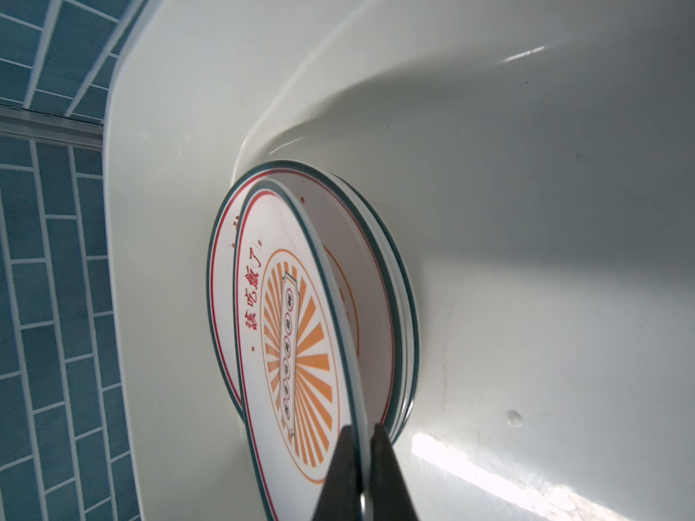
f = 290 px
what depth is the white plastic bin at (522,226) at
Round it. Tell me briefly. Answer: The white plastic bin at (522,226) sits 12 cm from the camera.
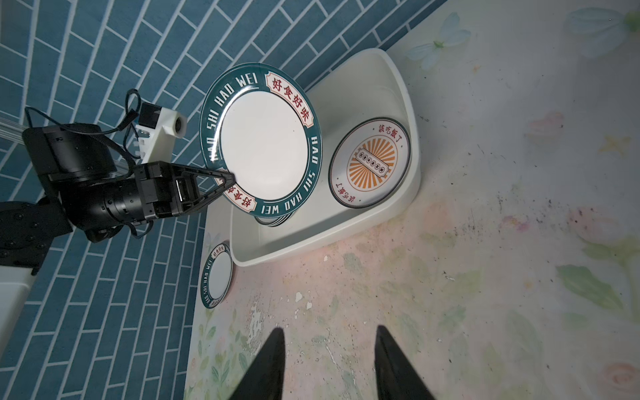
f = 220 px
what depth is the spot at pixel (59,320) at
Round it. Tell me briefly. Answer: The spot at pixel (59,320) sits 55 cm from the camera.
